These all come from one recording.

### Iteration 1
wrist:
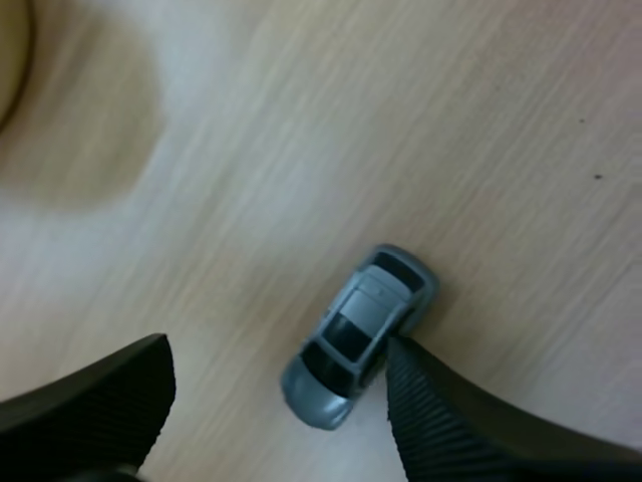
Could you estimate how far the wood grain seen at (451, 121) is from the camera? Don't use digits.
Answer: One hundred twenty-eight millimetres
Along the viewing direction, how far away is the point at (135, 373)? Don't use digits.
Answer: Ninety-four millimetres
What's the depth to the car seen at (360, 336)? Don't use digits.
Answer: One hundred fourteen millimetres
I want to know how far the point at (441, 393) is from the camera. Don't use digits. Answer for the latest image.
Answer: Seventy-eight millimetres

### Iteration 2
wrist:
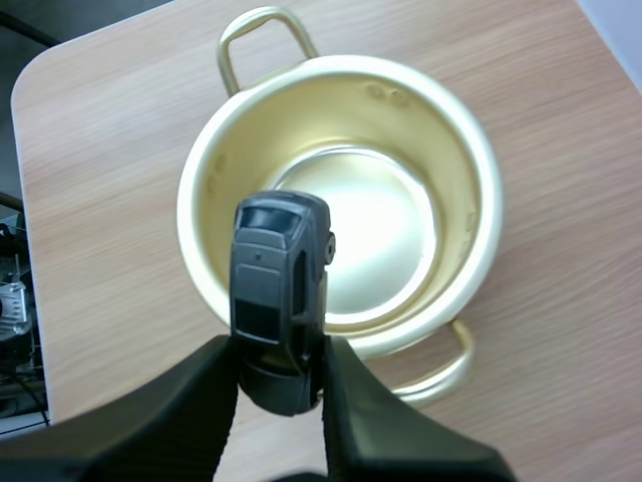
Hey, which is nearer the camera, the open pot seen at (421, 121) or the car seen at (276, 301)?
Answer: The car
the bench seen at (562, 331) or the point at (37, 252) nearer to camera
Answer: The bench seen at (562, 331)
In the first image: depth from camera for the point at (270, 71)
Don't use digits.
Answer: One hundred forty-nine millimetres
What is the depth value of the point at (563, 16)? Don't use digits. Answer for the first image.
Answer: One hundred eighteen millimetres
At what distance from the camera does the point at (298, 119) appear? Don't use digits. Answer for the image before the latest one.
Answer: One hundred forty-five millimetres
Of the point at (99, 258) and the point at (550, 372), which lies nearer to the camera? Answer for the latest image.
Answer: The point at (550, 372)
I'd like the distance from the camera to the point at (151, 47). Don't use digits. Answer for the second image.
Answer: Three hundred twenty millimetres
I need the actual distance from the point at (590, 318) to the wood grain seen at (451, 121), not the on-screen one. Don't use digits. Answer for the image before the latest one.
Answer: Seventy-four millimetres
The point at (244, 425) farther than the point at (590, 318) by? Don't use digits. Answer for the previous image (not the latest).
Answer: Thirty-six millimetres
